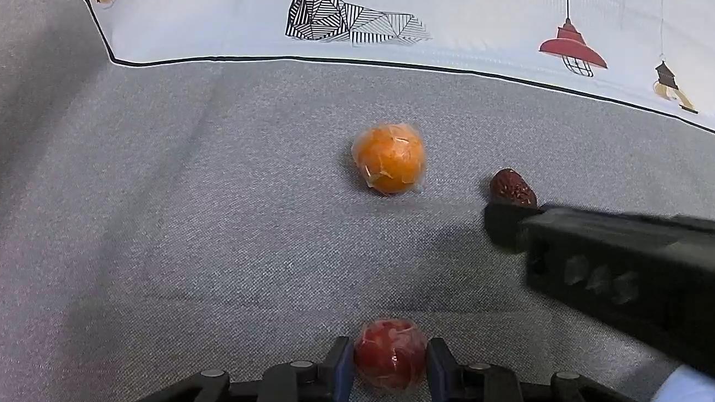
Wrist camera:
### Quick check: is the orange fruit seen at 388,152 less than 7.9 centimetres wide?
Yes

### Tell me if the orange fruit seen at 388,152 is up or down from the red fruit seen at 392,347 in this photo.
Up

